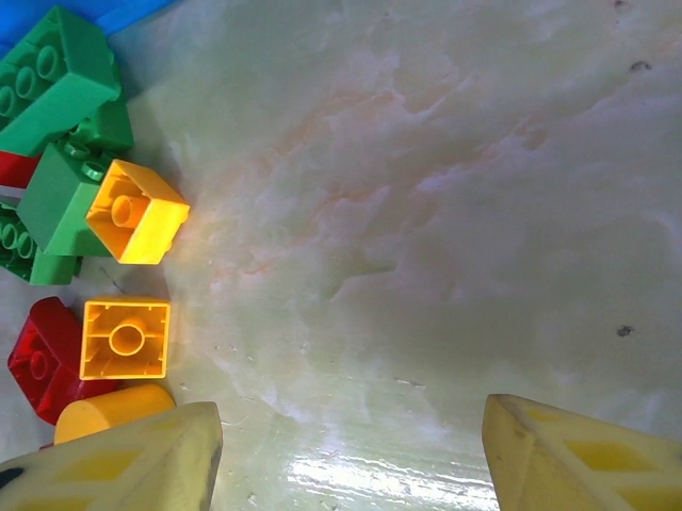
Determine whether the orange lego at column 135, row 215 is positioned to the right of the gripper in the frame. True or false?
Answer:
False.
Checking alignment with the green brick at column 62, row 188: does the arm go left or right?
Answer:
Left.
Gripper-to-blue tray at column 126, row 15 alignment offset, please. I need it in cm.
Answer:
9.4cm left, then 9.2cm up.
In this wrist-cam shot, is the small red lego at column 44, row 362 on the left or the right side of the fingers?
Answer:
Left.
How much further along its pointing direction must the tool tip go to reach the level of the green brick at column 62, row 188 (cm)?
Answer:
Approx. 10.0cm.
As viewed from the wrist camera, by how much is the orange lego at column 135, row 215 above or below the gripper's line (cm)?
Answer:
1.6cm up.
